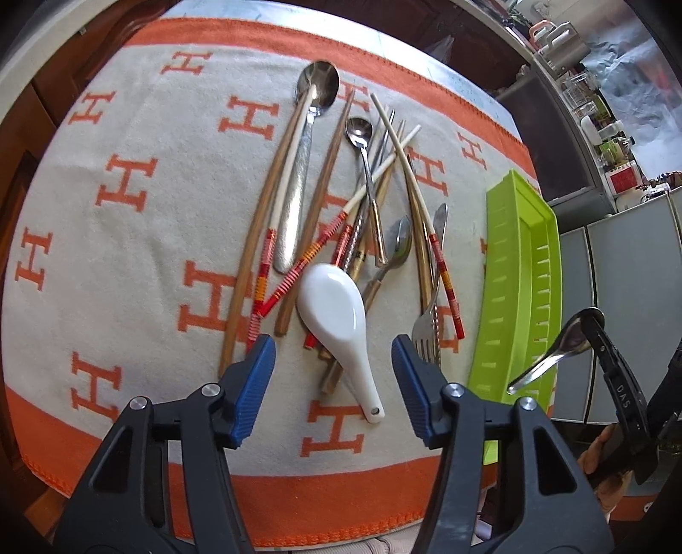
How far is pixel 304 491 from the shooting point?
0.139 m

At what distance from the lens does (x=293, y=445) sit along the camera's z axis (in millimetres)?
147

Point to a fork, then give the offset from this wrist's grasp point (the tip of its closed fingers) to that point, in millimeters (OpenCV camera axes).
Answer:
[426, 328], offset (70, 12, 56)

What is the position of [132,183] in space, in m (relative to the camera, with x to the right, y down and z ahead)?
(-0.146, -0.061, 0.142)

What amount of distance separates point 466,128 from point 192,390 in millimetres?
409

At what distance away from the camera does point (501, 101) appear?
75.9 cm

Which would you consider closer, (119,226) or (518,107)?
(119,226)

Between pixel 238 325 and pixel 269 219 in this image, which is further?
pixel 269 219

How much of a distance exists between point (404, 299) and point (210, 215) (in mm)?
154

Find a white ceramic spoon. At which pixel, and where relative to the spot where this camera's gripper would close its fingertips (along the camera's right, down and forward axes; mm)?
[341,315], offset (5, -5, 30)

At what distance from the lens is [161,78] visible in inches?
6.30

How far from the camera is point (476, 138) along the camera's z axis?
0.963ft

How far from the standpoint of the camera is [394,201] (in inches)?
8.41

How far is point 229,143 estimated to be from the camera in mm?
173

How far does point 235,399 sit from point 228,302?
9.2 centimetres

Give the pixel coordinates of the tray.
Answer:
(520, 273)

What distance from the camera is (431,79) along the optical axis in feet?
0.991

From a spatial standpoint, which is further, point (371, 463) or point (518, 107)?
point (518, 107)

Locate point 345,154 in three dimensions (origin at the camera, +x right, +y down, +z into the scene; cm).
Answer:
(0.9, -9.5, 20.7)

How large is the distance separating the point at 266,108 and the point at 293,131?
1.50 inches
